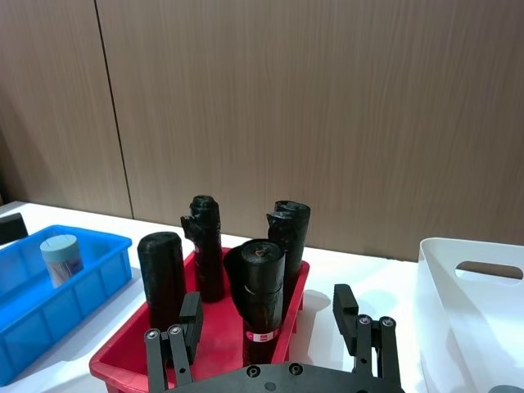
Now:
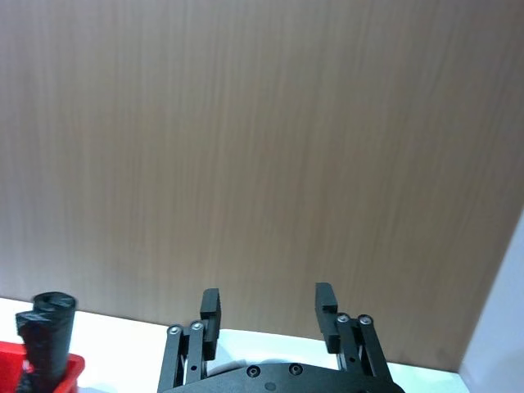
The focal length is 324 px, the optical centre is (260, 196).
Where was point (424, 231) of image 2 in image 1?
out of view
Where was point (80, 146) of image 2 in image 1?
[272, 85]
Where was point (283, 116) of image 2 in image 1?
[488, 20]
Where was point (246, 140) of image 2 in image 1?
[441, 55]
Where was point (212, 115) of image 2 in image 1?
[405, 34]
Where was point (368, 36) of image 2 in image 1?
out of view
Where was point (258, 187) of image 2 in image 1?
[452, 104]
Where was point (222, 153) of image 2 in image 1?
[413, 73]
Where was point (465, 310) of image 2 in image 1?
out of view
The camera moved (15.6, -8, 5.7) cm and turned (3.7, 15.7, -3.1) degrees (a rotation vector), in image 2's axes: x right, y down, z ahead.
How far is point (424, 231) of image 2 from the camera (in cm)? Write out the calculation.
Match in image 1: out of view, so can't triangulate
Depth by eye ~ 48.9 cm
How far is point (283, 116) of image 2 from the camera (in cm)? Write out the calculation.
Match in image 1: (488, 20)
Lens distortion: small
Without the rotation = (488, 20) rotated by (-3.7, -15.7, 3.1) degrees = (377, 76)
Shift in x = 377 - 283 = 94 px
Pixels from centre = 377 - 260 = 117 px
Depth = (focal length * move right - pixels from centre * move ahead) / shift = (324 * 15.6 - 117 * 5.7) / 94 = (5054.4 - 666.9) / 94 = 4387.5 / 94 = 46.7 cm
